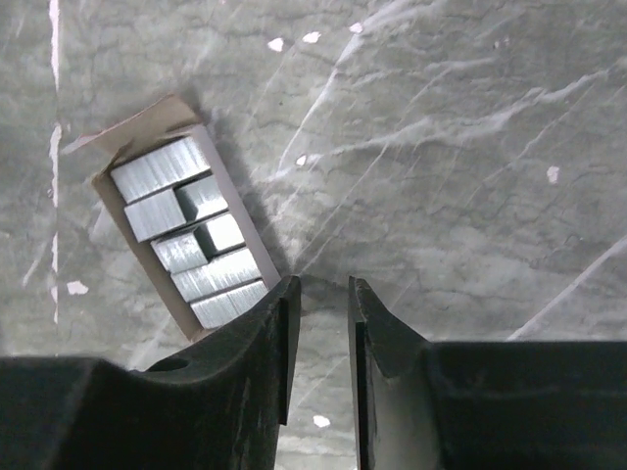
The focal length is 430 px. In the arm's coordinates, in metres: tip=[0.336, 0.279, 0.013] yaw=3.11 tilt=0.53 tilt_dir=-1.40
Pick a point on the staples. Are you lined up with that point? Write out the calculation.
Staples: at (186, 235)
Spot straight below the gripper: (325, 280)
Gap right in the picture ≈ -0.047 m
Gap up in the picture ≈ 0.019 m
Picture right, in the arm's axes = (cos(yaw), sin(yaw)) = (cos(3.11), sin(3.11)) = (-1.000, 0.032)
Picture up, in the arm's axes = (-sin(yaw), cos(yaw)) = (-0.032, -1.000)
Move = gap right × picture right + gap up × picture up = -0.047 × (-1.000, 0.032) + 0.019 × (-0.032, -1.000) = (0.046, -0.021) m
New position = tip + move = (0.336, 0.279) + (0.046, -0.021) = (0.382, 0.258) m
Length of the move = √(0.046² + (-0.021)²) = 0.051 m
Lined up (within 0.02 m)? 0.051 ≥ 0.02, so no
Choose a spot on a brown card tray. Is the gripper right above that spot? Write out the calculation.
Brown card tray: at (147, 122)
Spot straight below the gripper: (325, 280)
Gap right in the picture ≈ -0.058 m
Gap up in the picture ≈ 0.055 m
Picture right, in the arm's axes = (cos(yaw), sin(yaw)) = (cos(3.11), sin(3.11)) = (-1.000, 0.032)
Picture up, in the arm's axes = (-sin(yaw), cos(yaw)) = (-0.032, -1.000)
Move = gap right × picture right + gap up × picture up = -0.058 × (-1.000, 0.032) + 0.055 × (-0.032, -1.000) = (0.056, -0.057) m
New position = tip + move = (0.336, 0.279) + (0.056, -0.057) = (0.392, 0.222) m
Length of the move = √(0.056² + (-0.057)²) = 0.080 m
Lined up (within 0.02 m)? 0.080 ≥ 0.02, so no
